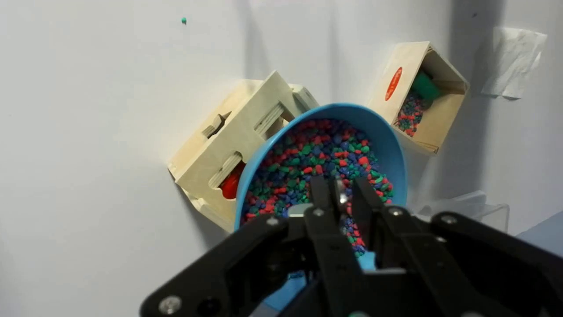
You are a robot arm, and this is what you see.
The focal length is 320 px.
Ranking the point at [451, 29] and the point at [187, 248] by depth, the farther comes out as the point at [451, 29].
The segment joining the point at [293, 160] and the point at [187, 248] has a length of 239mm.
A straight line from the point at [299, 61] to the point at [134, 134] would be 224mm long.
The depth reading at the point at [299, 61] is 429mm.
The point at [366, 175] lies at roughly 292mm from the camera.
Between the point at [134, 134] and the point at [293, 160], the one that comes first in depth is the point at [293, 160].
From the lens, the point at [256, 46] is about 395mm away.
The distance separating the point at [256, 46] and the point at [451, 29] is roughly 369mm.
